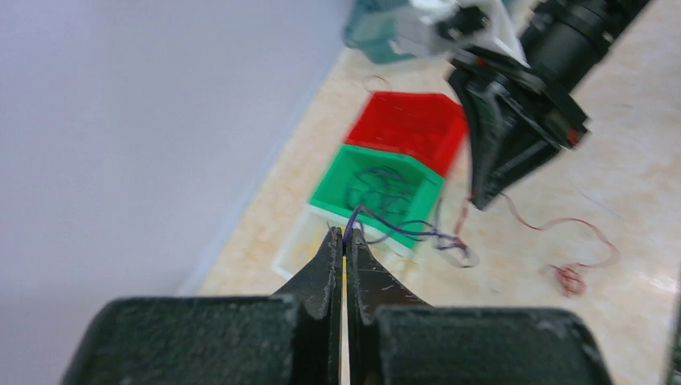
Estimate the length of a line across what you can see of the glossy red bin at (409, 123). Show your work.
Actual size ≈ 18.0 cm
Edge pixels: (364, 108), (461, 141)
Apparent size = √((461 − 364)² + (141 − 108)²) = 102 px
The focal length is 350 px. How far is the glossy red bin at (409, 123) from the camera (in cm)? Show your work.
Depth = focal length × actual size / apparent size = 350 × 18.0 / 102 = 61.8 cm
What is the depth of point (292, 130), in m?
0.826
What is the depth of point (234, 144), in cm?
75.9
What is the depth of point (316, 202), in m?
0.560
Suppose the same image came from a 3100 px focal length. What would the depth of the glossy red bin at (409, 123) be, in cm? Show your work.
Depth = focal length × actual size / apparent size = 3100 × 18.0 / 102 = 547.1 cm
